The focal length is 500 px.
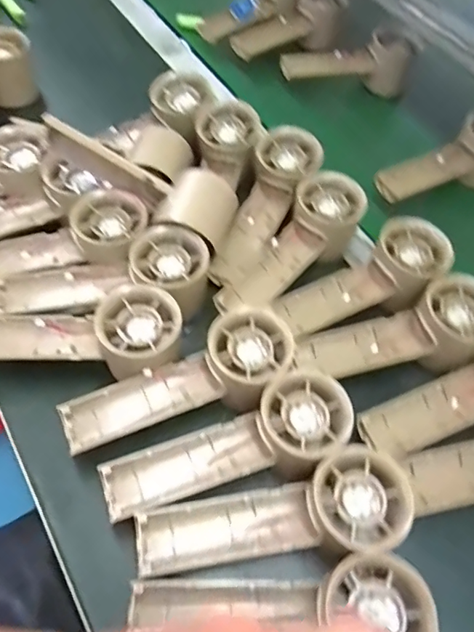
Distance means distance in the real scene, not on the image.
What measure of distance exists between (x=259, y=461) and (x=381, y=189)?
30.0cm

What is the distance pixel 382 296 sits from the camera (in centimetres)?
39.0

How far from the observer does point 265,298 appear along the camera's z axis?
387mm

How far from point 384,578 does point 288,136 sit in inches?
13.80

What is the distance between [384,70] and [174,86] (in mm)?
266

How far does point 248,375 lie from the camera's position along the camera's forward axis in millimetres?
324

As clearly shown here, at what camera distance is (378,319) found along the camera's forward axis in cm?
37.9

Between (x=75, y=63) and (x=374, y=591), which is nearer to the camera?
(x=374, y=591)

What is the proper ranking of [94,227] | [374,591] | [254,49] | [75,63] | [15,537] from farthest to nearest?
[75,63] → [254,49] → [15,537] → [94,227] → [374,591]

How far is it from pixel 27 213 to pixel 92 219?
0.227ft

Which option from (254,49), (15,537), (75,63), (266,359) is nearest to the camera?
(266,359)

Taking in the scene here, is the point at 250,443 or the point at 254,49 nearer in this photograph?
the point at 250,443

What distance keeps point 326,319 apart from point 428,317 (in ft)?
0.244

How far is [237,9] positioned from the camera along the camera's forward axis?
60.3cm

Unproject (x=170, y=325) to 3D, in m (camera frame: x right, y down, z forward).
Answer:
(-0.046, 0.007, 0.340)

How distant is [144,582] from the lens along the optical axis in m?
0.269

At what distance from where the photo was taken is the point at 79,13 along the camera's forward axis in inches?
28.17

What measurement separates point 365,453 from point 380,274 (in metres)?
0.155

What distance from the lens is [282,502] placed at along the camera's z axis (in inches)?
11.87

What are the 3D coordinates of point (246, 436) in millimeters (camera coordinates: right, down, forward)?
(6, 78, 321)

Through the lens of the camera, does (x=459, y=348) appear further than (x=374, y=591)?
Yes

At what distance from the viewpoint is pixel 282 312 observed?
377mm

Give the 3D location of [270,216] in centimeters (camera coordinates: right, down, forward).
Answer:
(2.9, -8.8, 43.8)
